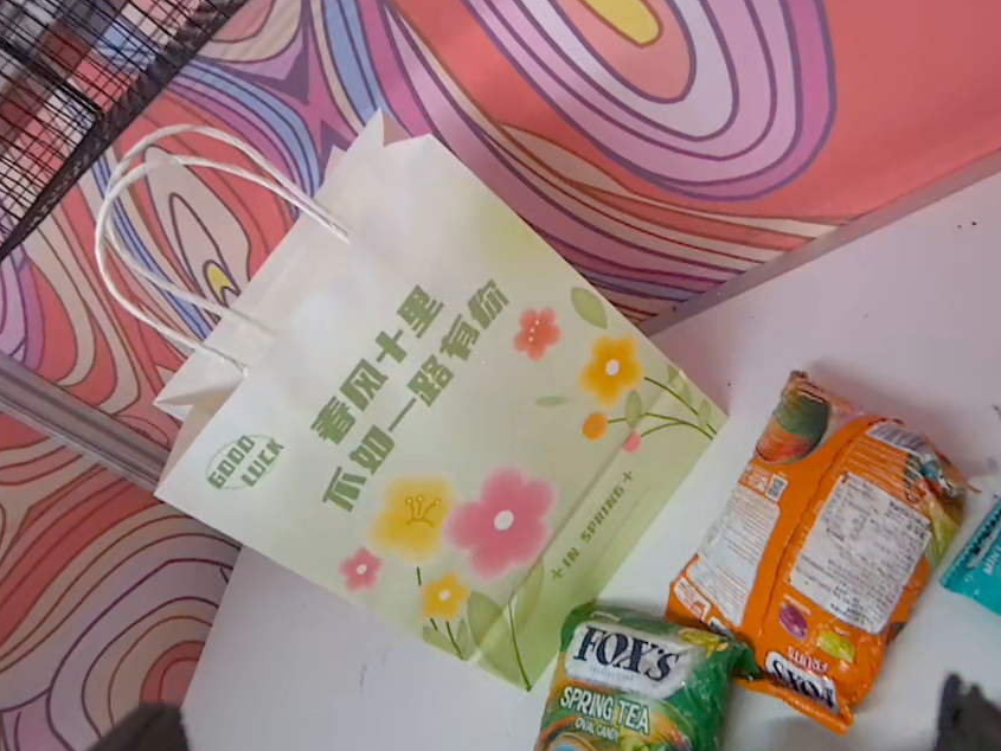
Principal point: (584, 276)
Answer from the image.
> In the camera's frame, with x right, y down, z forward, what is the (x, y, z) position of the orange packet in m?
(0.135, 0.115, 0.386)
